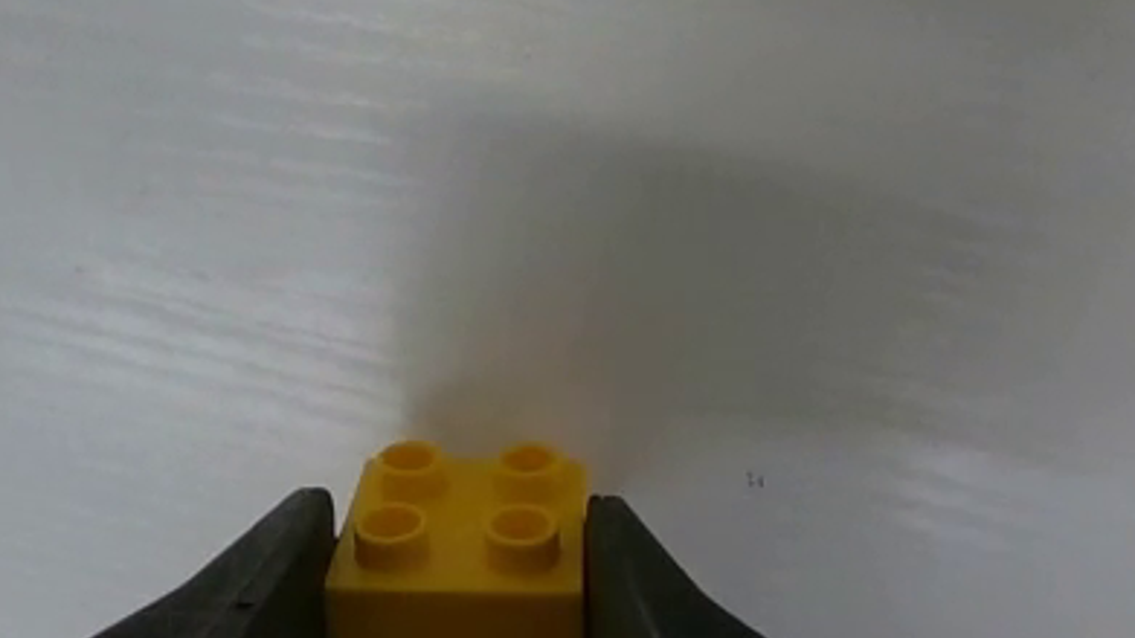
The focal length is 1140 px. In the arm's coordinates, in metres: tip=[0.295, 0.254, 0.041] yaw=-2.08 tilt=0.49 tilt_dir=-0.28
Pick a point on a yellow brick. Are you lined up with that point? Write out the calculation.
Yellow brick: pixel (460, 616)
Going straight down, the gripper lands at: (457, 520)
Offset right in the picture ~ 0.004 m
Offset up in the picture ~ -0.003 m
Picture right, in the arm's axes = (cos(yaw), sin(yaw)) = (cos(-2.08), sin(-2.08)) = (-0.487, -0.873)
Picture up, in the arm's axes = (-sin(yaw), cos(yaw)) = (0.873, -0.487)
Move = offset right * picture right + offset up * picture up = 0.004 * (-0.487, -0.873) + (-0.003) * (0.873, -0.487) = (-0.005, -0.002) m
Target = tip + move = (0.295, 0.254) + (-0.005, -0.002) = (0.290, 0.252) m
Length of the move = sqrt((-0.005)**2 + (-0.002)**2) = 0.005 m
Lined up (within 0.02 m)? 0.005 < 0.02, so yes
